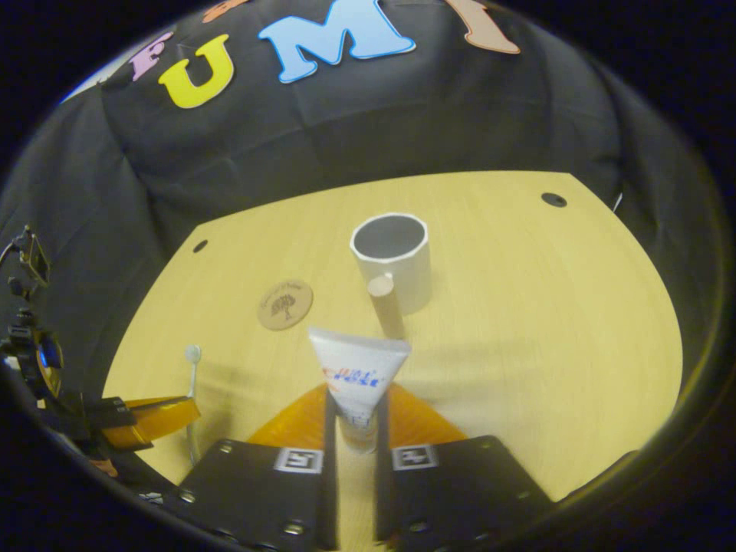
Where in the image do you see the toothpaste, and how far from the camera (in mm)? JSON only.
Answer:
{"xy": [357, 376], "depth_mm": 105}

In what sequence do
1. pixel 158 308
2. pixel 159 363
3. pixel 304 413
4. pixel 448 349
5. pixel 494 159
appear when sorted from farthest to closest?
pixel 494 159 > pixel 158 308 > pixel 159 363 > pixel 448 349 > pixel 304 413

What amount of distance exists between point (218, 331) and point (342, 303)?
8.31 inches

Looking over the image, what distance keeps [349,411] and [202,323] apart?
359 millimetres

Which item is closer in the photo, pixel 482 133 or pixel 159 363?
pixel 159 363

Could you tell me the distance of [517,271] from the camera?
0.922 feet

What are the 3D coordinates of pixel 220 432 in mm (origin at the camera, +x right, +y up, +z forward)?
(-184, -225, 206)

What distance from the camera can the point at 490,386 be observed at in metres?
0.197

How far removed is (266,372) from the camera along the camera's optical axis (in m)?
0.264

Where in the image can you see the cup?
[393, 257]

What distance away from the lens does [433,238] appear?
365 mm

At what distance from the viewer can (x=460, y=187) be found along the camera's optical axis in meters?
0.456

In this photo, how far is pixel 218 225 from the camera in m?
0.616

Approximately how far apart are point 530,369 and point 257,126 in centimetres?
81.7

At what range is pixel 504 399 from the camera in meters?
0.182

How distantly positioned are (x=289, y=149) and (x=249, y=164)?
0.475 feet

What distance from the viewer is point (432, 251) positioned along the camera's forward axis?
346mm

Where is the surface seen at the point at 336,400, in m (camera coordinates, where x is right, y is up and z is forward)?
(-0.016, -0.076, 0.116)

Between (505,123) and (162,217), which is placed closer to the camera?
(505,123)
